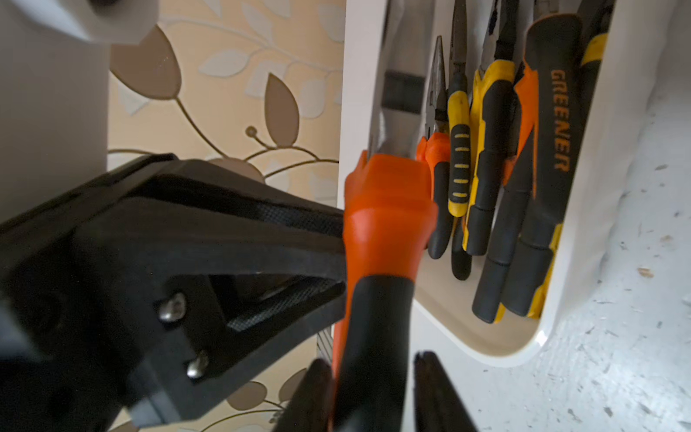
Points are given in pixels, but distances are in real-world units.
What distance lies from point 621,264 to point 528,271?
5.9 cm

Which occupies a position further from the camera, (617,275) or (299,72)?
(299,72)

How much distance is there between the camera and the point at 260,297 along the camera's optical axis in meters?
0.118

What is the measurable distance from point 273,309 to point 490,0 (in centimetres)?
22.9

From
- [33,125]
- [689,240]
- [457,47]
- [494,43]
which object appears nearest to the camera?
[33,125]

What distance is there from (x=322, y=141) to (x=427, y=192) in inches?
19.44

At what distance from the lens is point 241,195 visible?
0.105 meters

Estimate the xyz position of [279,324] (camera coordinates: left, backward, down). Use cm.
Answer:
(2.4, -11.3, 3.8)

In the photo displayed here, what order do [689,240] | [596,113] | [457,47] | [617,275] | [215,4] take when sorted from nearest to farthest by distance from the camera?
[596,113]
[689,240]
[617,275]
[457,47]
[215,4]

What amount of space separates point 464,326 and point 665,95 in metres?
0.146

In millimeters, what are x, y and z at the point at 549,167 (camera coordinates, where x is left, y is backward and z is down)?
(-86, -116, -19)

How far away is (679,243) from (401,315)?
0.148m

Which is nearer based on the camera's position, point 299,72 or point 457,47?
point 457,47

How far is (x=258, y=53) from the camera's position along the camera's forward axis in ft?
1.557

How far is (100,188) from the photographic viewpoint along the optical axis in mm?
96

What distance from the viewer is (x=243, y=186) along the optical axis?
0.352 feet

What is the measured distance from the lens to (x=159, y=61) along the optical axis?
0.442 m

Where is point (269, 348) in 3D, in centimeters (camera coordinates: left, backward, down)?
(2.7, -11.2, 4.5)

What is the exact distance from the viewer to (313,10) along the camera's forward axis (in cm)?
47.7

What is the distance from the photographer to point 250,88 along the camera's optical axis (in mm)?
487

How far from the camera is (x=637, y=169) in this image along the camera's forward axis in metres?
0.133

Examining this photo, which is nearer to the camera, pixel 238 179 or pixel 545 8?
pixel 238 179

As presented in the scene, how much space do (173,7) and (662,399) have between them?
23.98 inches
